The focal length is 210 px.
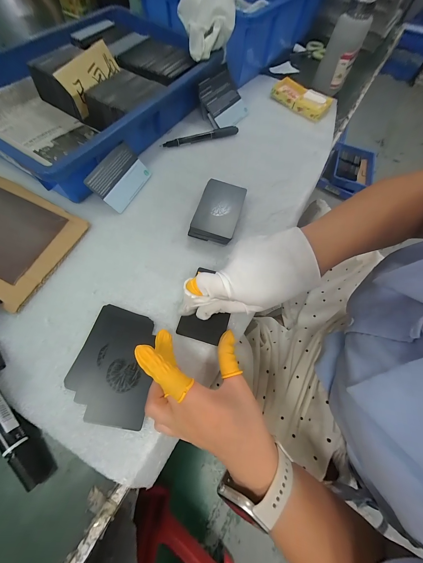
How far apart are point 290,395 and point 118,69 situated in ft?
1.864

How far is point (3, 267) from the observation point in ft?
0.760

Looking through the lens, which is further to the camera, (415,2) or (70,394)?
(415,2)

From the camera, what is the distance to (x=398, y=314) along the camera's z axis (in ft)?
0.677

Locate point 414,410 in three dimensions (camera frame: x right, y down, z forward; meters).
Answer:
(0.147, 0.093, 0.151)

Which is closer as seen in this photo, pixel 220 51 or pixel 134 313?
pixel 134 313

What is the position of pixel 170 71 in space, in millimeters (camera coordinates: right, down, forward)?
(-62, -314, 311)

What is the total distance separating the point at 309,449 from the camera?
0.970 ft

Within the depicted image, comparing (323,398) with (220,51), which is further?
(220,51)

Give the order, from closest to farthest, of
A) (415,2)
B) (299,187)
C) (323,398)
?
(323,398) < (299,187) < (415,2)

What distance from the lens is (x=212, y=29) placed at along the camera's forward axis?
31.6 cm

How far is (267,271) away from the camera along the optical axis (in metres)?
0.189

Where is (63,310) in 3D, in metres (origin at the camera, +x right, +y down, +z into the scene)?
(-0.160, 0.031, 0.225)

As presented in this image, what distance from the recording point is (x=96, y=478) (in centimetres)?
17.9

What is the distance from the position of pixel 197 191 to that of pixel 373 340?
0.283m

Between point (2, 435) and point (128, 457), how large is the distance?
0.342ft

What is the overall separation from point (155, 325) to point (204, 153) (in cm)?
27.8

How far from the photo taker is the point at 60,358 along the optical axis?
20.6 cm

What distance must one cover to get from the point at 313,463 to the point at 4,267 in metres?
0.465

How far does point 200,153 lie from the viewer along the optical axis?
331 mm

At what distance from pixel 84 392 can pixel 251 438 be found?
15.8 cm

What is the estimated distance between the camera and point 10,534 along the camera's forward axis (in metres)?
0.158

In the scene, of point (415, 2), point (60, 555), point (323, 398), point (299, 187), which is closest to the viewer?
point (60, 555)
